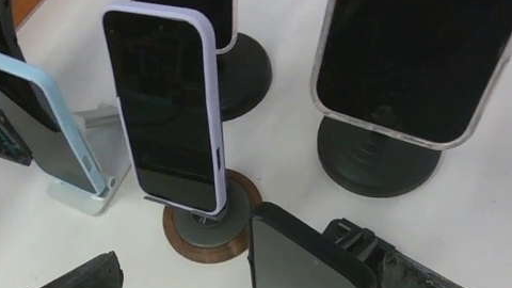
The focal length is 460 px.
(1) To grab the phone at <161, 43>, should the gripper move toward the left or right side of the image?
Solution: left
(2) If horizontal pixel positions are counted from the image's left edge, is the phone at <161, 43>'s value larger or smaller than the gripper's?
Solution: smaller
